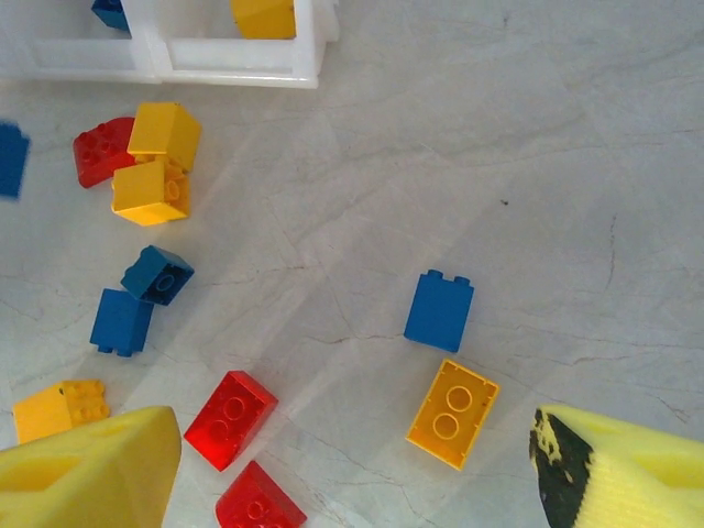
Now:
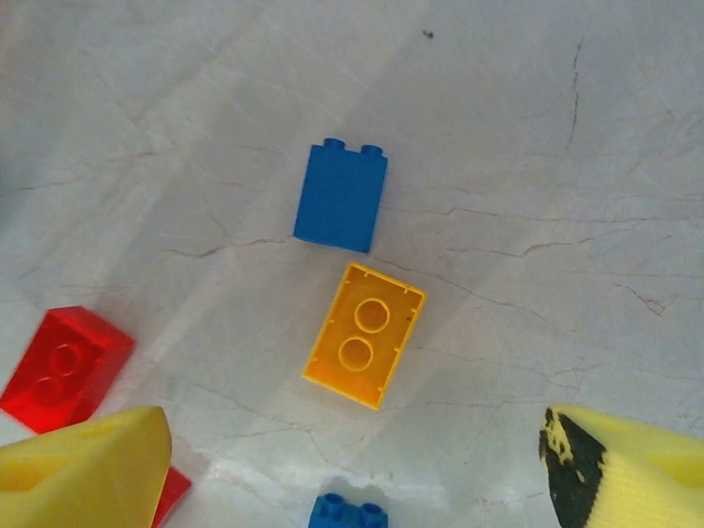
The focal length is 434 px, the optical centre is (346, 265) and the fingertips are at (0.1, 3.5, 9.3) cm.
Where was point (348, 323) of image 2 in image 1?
[441, 403]
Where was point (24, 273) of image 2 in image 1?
[204, 343]
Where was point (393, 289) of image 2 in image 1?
[475, 381]
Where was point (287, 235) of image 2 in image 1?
[396, 334]
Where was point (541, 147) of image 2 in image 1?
[587, 286]
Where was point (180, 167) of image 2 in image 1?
[322, 279]
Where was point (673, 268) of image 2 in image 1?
[695, 386]
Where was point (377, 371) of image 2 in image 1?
[461, 441]
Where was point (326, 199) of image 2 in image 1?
[428, 312]
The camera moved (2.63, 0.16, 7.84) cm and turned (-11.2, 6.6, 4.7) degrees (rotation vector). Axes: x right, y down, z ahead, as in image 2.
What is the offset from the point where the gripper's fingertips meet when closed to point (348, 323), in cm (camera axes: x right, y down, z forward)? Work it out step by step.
Match in image 1: (441, 403)
Lens distortion: small
Corrected for the turn = (441, 403) rotated by (11.2, -6.6, -4.7) degrees = (394, 307)
Parallax in x = 394 - 348 = 46 px
Pixels from centre = 394 - 346 = 48 px
Depth = (focal length · move right - pixels from centre · move ahead) / parallax = (434 · 2.63 - 48 · 7.84) / 46 = (1141.42 - 376.32) / 46 = 765.1 / 46 = 16.6 cm
Right of the camera = (x - centre x) · depth / focal length = (348 - 346) · 16.6 / 434 = 0.1 cm
Down from the camera = (y - centre y) · depth / focal length = (323 - 265) · 16.6 / 434 = 2.2 cm
Offset = (right, down, depth) - fingertips = (0.1, 2.2, 16.6) - (0.1, 3.5, 9.3) = (0.0, -1.3, 7.3) cm
If I closed now, would that point be between the fingertips? no
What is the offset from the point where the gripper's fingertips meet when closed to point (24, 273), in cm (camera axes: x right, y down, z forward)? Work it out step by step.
Match in image 1: (204, 343)
Lens distortion: small
Corrected for the turn = (204, 343) rotated by (11.2, -6.6, -4.7) degrees = (153, 273)
Parallax in x = 153 - 24 = 129 px
Pixels from centre = 153 - 346 = -193 px
Depth = (focal length · move right - pixels from centre · move ahead) / parallax = (434 · 2.63 - (-193) · 7.84) / 129 = (1141.42 - (-1513.12)) / 129 = 2654.54 / 129 = 20.6 cm
Right of the camera ≈ -15.5 cm
Down from the camera ≈ 0.4 cm
Offset = (right, down, depth) - fingertips = (-15.5, 0.4, 20.6) - (0.1, 3.5, 9.3) = (-15.6, -3.1, 11.3) cm
If I closed now, would that point be between the fingertips? no
